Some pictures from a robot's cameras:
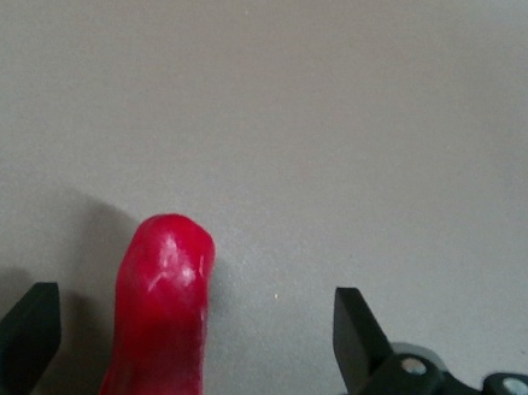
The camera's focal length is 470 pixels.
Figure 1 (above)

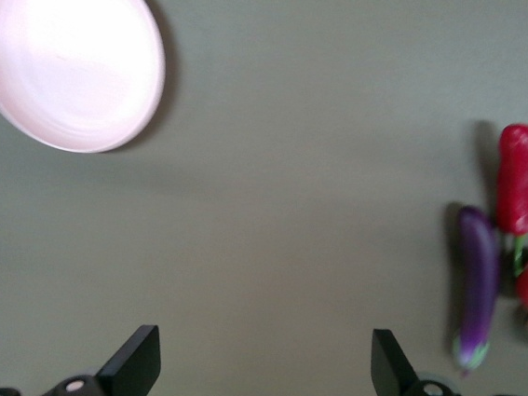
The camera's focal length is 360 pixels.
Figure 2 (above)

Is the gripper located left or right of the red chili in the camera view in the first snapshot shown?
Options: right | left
right
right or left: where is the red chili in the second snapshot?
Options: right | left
right
